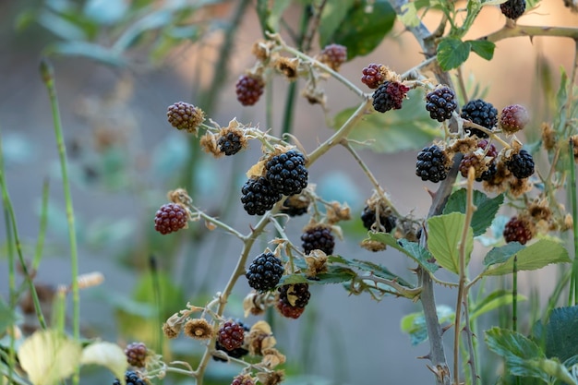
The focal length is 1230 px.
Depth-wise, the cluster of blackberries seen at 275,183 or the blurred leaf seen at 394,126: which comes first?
The cluster of blackberries is nearer the lens.
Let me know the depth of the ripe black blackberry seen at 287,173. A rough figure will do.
Estimated at 51 centimetres.
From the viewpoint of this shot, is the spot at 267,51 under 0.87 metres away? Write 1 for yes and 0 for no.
1
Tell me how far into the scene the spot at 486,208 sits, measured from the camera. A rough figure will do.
The spot at 486,208 sits about 54 centimetres away.
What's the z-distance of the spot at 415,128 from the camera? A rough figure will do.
I'd estimate 70 centimetres.
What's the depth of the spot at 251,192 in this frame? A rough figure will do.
Looks like 52 centimetres.
